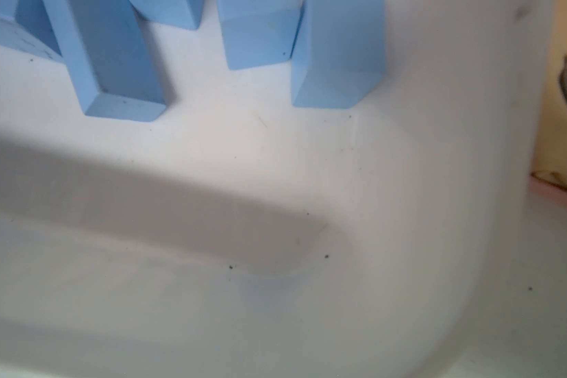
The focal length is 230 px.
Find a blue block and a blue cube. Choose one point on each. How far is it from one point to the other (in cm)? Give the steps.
Blue block: at (95, 26), depth ≈ 8.6 cm
Blue cube: at (259, 24), depth ≈ 8.7 cm
Difference across the image ≈ 6.1 cm
Depth difference = 8.7 - 8.6 = 0.1 cm
Straight-line distance = √(difference across the image² + depth difference²) = √(6.1² + 0.1²) = 6.1 cm
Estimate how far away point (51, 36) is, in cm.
9.4
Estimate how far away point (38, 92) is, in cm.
10.8
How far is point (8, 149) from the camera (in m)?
0.108
